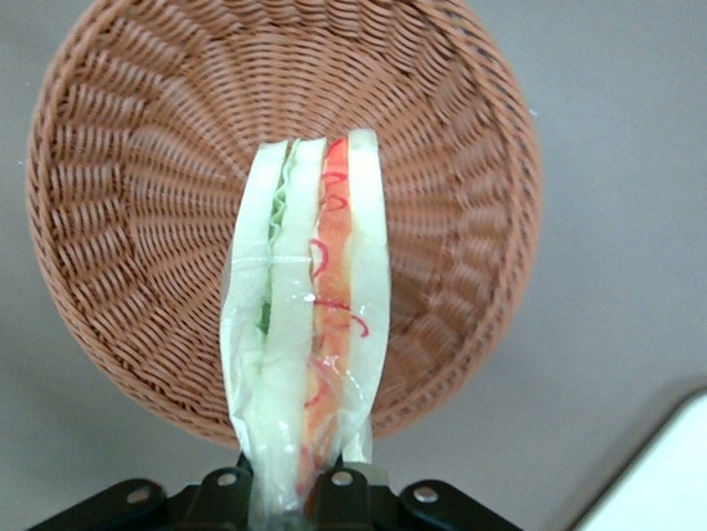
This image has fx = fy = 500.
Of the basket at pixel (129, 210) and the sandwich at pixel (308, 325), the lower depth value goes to the sandwich.
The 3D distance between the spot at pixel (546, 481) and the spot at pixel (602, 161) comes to 22 cm.
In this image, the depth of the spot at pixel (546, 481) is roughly 36 cm.
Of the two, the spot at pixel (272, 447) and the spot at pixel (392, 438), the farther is the spot at pixel (392, 438).
